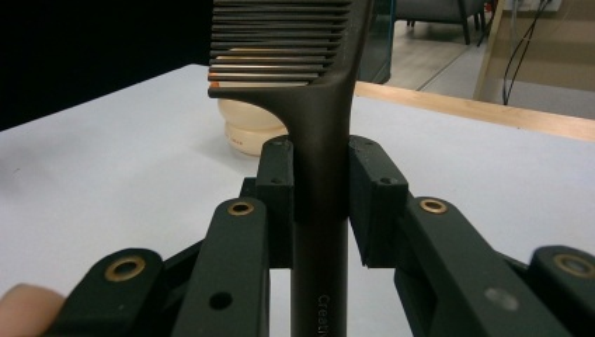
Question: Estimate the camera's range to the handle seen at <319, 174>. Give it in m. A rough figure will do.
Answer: Approximately 0.09 meters

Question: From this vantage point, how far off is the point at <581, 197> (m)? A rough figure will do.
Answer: Approximately 0.25 meters

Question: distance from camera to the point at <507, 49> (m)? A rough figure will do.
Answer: Approximately 1.26 meters

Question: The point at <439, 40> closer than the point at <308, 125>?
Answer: No

